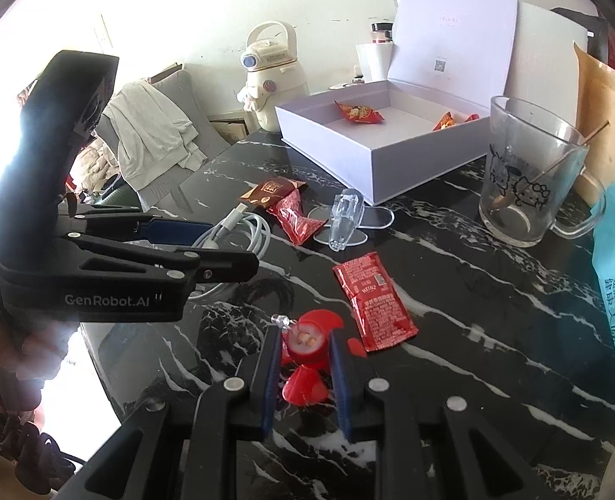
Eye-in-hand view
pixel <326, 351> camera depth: 4.3 in.
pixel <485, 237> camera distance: 7.4 in.
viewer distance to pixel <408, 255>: 7.6 in.
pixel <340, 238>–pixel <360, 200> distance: 1.6 in.
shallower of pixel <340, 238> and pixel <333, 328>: Pixel <333, 328>.
